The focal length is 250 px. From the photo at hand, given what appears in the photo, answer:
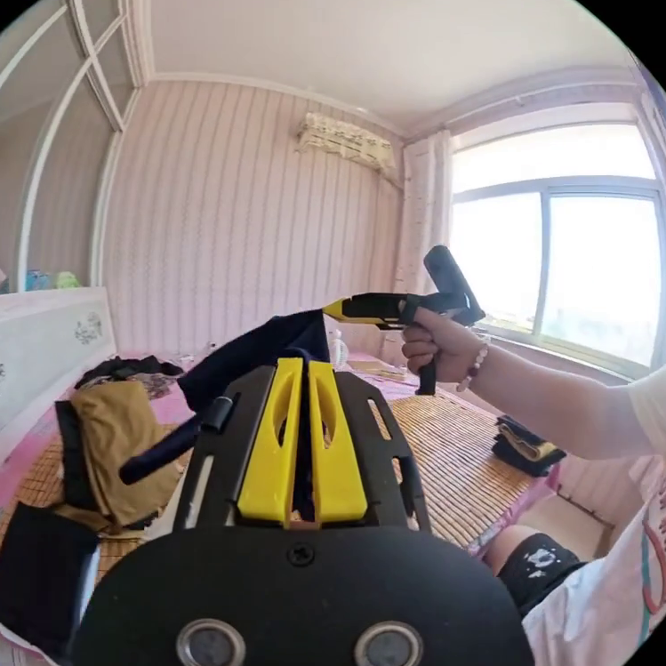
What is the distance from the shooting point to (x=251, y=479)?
62mm

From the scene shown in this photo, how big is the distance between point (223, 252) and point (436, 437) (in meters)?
1.791

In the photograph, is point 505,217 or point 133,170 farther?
point 505,217

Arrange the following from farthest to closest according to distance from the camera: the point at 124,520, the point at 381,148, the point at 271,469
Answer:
1. the point at 381,148
2. the point at 124,520
3. the point at 271,469

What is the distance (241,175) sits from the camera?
168.1 cm

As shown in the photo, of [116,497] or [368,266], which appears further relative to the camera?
[368,266]

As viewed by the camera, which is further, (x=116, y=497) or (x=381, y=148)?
(x=381, y=148)

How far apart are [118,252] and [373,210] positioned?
2.231 m

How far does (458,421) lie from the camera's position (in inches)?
42.99

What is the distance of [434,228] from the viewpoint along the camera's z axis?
225.5cm

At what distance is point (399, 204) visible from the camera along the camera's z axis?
2.502m

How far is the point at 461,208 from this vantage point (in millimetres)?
2320

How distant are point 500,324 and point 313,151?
2.205m

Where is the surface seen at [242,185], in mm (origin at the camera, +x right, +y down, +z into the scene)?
(-671, -1162, 1699)

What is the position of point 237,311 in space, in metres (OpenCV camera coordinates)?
(-0.727, -0.173, 1.848)

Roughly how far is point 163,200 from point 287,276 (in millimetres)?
1138

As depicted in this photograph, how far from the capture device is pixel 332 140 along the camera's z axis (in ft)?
6.261

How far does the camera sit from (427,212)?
88.62 inches

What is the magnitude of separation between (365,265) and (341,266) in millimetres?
270

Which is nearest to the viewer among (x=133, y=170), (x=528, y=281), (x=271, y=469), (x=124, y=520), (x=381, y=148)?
(x=271, y=469)

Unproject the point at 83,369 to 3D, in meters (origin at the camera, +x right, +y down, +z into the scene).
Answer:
(-1.333, 0.159, 0.914)

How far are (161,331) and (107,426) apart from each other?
1.430 metres

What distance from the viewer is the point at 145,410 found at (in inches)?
18.45
